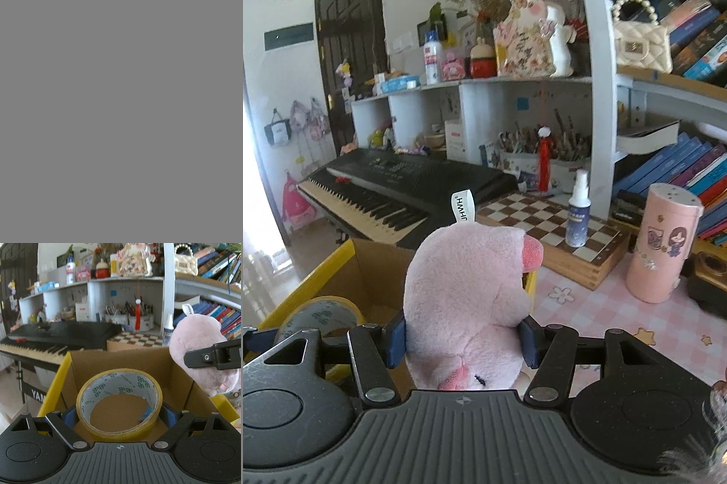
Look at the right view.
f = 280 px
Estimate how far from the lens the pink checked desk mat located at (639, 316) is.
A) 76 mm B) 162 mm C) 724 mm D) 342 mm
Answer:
D
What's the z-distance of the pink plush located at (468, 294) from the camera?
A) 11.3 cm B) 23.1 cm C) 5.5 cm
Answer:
A
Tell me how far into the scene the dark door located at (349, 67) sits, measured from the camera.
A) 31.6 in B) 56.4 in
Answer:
B
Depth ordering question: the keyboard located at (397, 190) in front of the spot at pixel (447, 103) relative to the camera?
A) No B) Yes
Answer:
B
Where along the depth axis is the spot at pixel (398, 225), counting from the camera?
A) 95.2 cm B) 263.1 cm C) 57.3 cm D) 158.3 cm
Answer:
C
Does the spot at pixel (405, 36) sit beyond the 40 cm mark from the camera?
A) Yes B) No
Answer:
A
